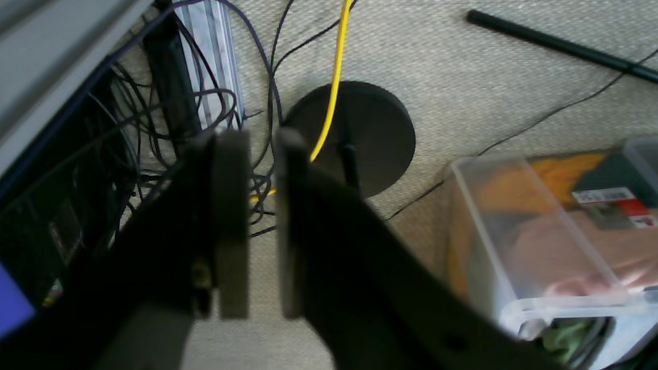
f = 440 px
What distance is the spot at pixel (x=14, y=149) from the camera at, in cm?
16.4 centimeters
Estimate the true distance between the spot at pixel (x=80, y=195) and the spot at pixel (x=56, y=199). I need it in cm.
6.0 centimeters
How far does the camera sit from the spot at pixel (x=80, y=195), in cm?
58.1 centimeters
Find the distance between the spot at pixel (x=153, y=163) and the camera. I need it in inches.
28.8 inches
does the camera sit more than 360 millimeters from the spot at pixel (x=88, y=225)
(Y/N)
Y
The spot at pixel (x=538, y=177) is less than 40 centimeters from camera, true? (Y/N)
N
